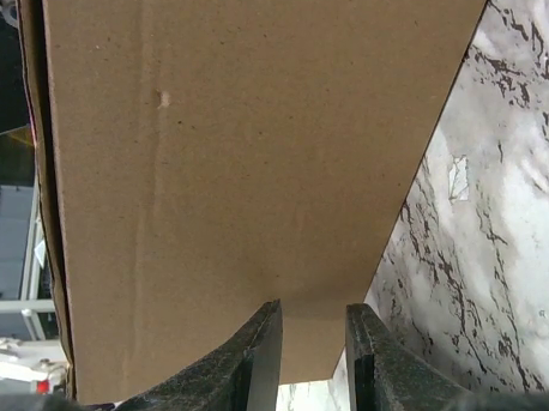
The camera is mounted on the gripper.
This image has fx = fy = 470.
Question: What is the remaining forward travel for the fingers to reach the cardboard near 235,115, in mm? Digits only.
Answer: 13

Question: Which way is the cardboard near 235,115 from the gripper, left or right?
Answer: left

